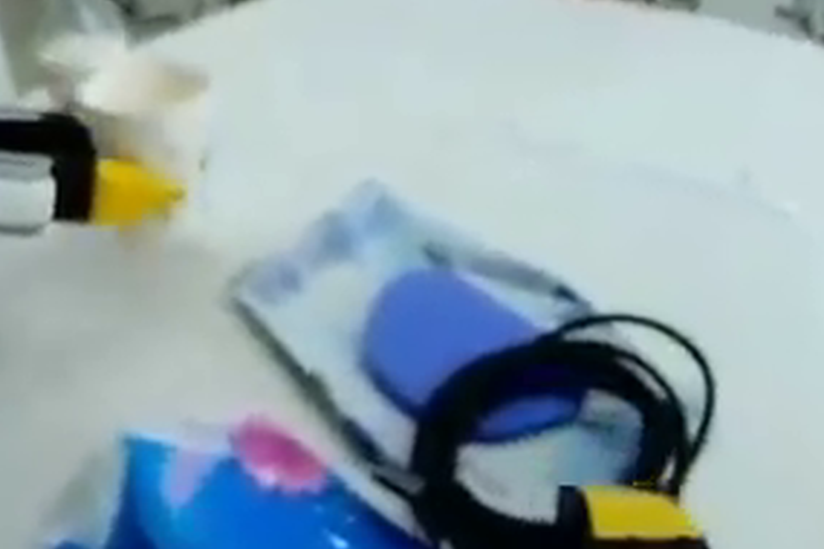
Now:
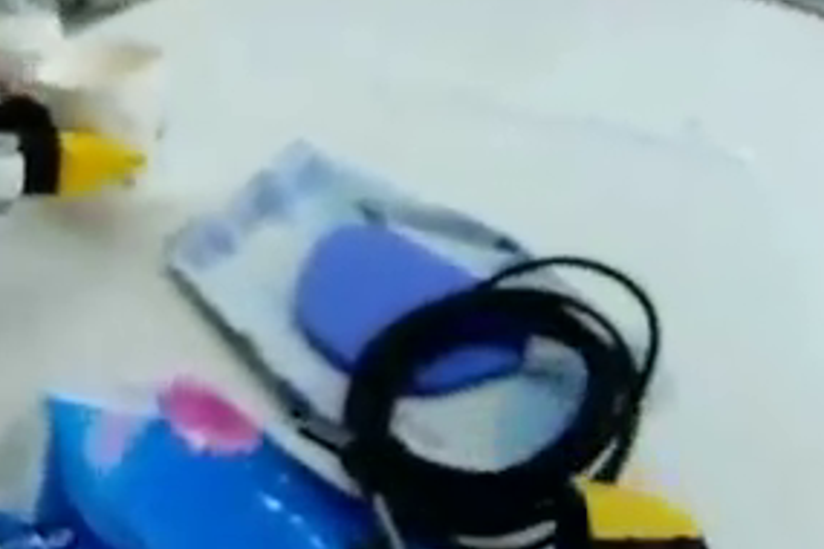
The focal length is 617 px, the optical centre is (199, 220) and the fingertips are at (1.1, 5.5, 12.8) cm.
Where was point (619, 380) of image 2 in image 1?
[673, 434]
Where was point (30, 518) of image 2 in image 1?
out of view
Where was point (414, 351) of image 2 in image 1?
[479, 399]
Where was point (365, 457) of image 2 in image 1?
[433, 503]
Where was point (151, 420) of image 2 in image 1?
[222, 458]
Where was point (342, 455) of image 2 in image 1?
[412, 500]
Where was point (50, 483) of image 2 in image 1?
[124, 518]
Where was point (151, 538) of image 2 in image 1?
out of view
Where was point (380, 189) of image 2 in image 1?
[445, 233]
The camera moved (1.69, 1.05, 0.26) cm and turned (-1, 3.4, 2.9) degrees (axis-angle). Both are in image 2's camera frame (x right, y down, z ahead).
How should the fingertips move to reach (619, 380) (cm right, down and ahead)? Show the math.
Same point in image 1: (673, 434)
Lens distortion: too large to triangulate
Depth by eye ≈ 15.8 cm
Right of the camera ≈ 13.3 cm
Down from the camera ≈ 5.1 cm
Offset = (right, down, depth) − fingertips = (13.3, 5.1, 15.8) − (1.1, 5.5, 12.8) = (12.2, -0.4, 3.0) cm
Would closing now pinch that exact spot? no
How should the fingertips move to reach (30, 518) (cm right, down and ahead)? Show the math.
Same point in image 1: out of view, so can't triangulate
Depth by eye ≈ 17.9 cm
Right of the camera ≈ -5.5 cm
Down from the camera ≈ 9.7 cm
Offset = (right, down, depth) − fingertips = (-5.5, 9.7, 17.9) − (1.1, 5.5, 12.8) = (-6.6, 4.2, 5.1) cm
Would closing now pinch that exact spot? no
